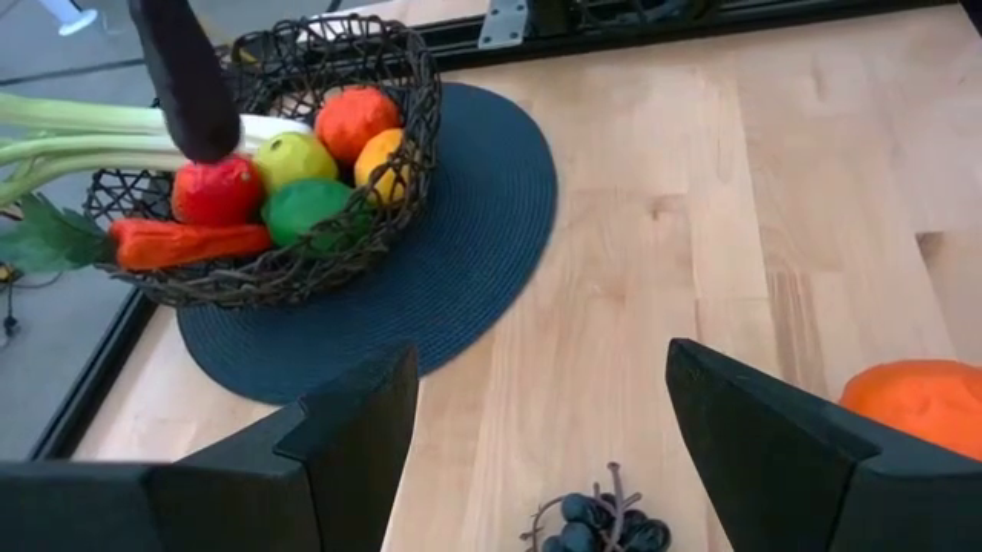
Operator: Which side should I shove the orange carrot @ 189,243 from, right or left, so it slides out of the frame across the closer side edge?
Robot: Right
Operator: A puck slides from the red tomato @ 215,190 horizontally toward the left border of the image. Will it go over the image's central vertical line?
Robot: No
